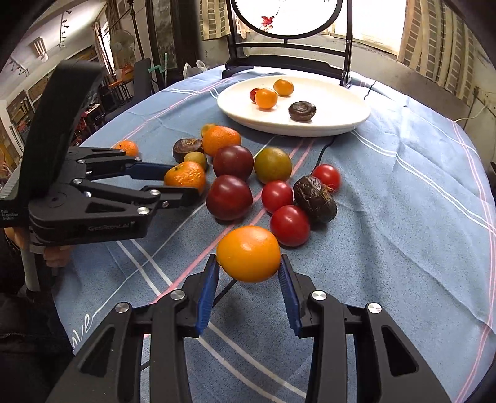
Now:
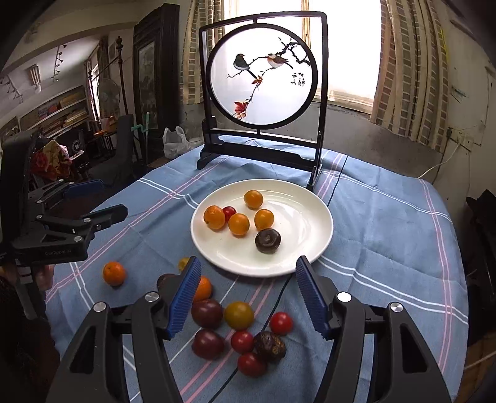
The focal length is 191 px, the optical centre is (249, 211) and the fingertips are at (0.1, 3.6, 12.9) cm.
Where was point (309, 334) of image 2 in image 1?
[361, 196]
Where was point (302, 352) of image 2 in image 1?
[355, 221]
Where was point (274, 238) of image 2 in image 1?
[308, 108]
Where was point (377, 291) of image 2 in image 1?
[422, 180]
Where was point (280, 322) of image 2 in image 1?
[326, 174]
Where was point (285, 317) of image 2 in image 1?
[332, 169]
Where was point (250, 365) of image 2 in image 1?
[291, 224]
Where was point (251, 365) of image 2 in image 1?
[292, 223]
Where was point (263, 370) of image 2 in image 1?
[306, 235]
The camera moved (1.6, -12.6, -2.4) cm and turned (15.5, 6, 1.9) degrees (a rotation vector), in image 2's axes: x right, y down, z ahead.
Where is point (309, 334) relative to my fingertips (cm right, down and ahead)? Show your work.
In image 1: (361, 196)
Lens distortion: too large to triangulate
Depth by eye ≈ 19.6 cm
Right of the camera ≈ 7.6 cm
Down from the camera ≈ 15.5 cm
From the fingertips = (right, down, depth) - fingertips = (7.6, 15.5, 19.6) - (0.1, 3.6, 12.9) = (7.5, 11.9, 6.7) cm
Is that point where the fingertips would close? no
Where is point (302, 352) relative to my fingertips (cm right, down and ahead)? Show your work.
In image 1: (355, 221)
Lens distortion: too large to triangulate
Depth by eye ≈ 18.1 cm
Right of the camera ≈ 6.6 cm
Down from the camera ≈ 17.5 cm
From the fingertips = (right, down, depth) - fingertips = (6.6, 17.5, 18.1) - (0.1, 3.6, 12.9) = (6.5, 13.9, 5.2) cm
Is that point where the fingertips would close? no
